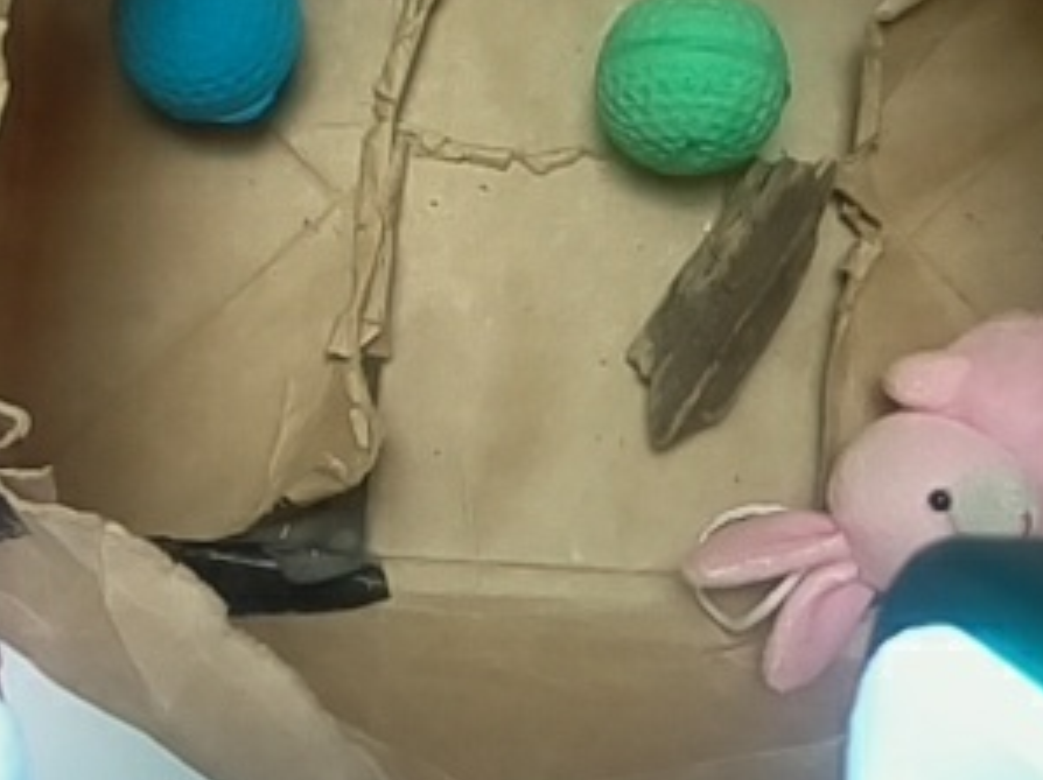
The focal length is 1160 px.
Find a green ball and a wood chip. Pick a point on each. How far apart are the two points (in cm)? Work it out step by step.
Green ball: pixel (687, 78), depth ≈ 23.5 cm
Wood chip: pixel (733, 295), depth ≈ 25.1 cm
Gap across the image ≈ 4.7 cm
Depth gap = 25.1 − 23.5 = 1.6 cm
Straight-line distance = √(gap across the image² + depth gap²) = √(4.7² + 1.6²) = 5.0 cm
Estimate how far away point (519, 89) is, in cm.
27.3
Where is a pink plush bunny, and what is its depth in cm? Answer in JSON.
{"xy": [985, 463], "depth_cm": 22.1}
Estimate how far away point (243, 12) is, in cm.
24.4
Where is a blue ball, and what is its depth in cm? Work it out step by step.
Position in the image: (208, 26)
Opposite edges: (117, 29), (302, 29)
Span in pixels = 302 − 117 = 185 px
Physical span ≈ 3.9 cm
Depth = focal length × physical span / span in pixels = 1160 × 3.9 / 185 = 24.5 cm
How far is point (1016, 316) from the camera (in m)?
0.256
